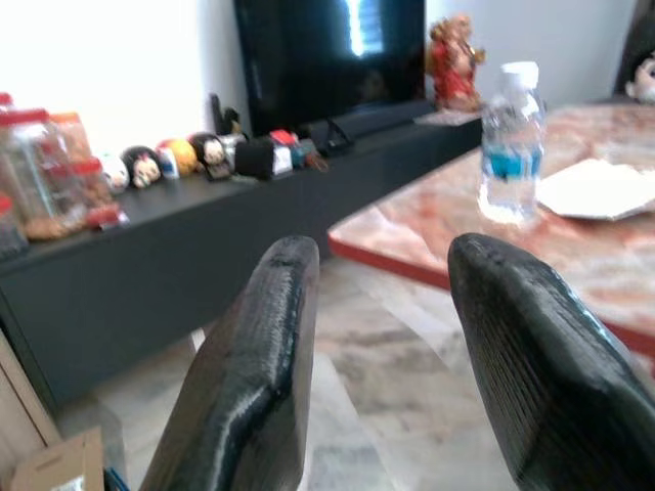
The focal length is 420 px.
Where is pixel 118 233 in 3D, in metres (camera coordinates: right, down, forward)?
(-0.450, -0.014, 0.886)

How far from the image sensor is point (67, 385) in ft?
2.918

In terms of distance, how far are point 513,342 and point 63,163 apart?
102.0cm

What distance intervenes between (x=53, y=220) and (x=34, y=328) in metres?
0.223

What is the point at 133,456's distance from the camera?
3.307ft

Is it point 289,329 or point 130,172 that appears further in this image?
point 130,172

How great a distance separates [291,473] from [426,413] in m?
1.104

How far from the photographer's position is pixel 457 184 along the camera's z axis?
51.4 cm

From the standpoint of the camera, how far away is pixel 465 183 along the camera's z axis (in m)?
0.516

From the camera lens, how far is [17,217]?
33.03 inches

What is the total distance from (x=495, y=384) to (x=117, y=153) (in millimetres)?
1321

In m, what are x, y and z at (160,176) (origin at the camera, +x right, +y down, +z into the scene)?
(-0.493, -0.186, 1.214)

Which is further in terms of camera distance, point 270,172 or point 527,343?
point 270,172

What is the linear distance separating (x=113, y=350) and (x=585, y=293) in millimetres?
952

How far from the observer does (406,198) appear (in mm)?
479

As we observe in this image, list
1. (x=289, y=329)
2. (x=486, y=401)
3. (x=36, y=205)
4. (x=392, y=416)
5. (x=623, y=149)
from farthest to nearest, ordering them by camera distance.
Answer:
1. (x=392, y=416)
2. (x=36, y=205)
3. (x=623, y=149)
4. (x=486, y=401)
5. (x=289, y=329)

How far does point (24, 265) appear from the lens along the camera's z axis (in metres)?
0.801

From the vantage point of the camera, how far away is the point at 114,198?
108.5 centimetres

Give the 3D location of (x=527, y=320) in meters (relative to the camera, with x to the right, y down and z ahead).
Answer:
(0.030, 0.012, 0.063)

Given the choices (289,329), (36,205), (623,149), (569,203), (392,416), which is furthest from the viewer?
(392,416)

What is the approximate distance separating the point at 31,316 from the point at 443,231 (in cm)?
83.7

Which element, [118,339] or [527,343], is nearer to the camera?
[527,343]

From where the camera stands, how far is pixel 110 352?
93.2 centimetres
